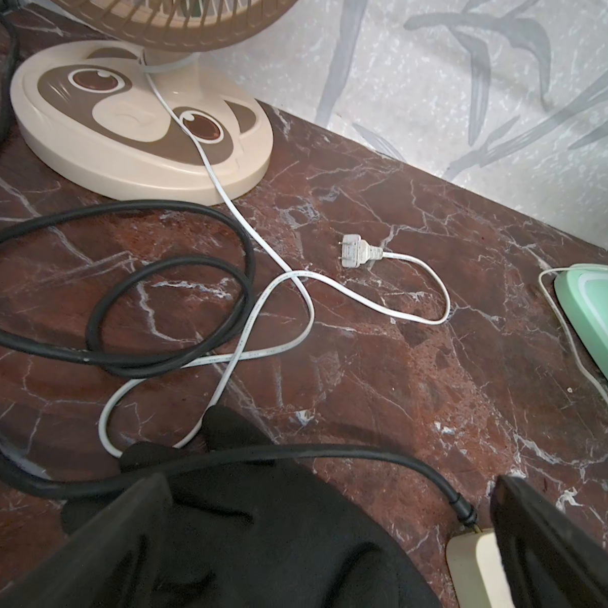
TCP line-up move for the black glove at [256, 525] (inches; count right and down as positive): -1, 3
distance from camera to the black glove at [256, 525] (inches): 7
